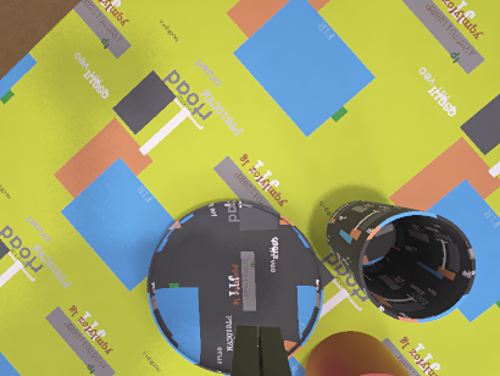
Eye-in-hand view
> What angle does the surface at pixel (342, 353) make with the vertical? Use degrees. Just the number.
1
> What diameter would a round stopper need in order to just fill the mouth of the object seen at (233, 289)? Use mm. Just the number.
156
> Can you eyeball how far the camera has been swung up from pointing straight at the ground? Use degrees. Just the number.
3
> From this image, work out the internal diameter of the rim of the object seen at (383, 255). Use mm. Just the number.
64
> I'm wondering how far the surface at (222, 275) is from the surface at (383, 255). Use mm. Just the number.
148
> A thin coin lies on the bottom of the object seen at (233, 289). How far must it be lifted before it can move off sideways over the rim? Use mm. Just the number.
13
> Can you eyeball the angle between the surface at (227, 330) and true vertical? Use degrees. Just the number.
90
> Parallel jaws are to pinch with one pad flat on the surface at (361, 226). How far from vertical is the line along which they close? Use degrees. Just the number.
88
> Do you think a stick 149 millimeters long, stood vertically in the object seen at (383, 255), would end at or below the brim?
no
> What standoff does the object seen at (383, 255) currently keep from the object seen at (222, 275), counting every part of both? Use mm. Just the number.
14
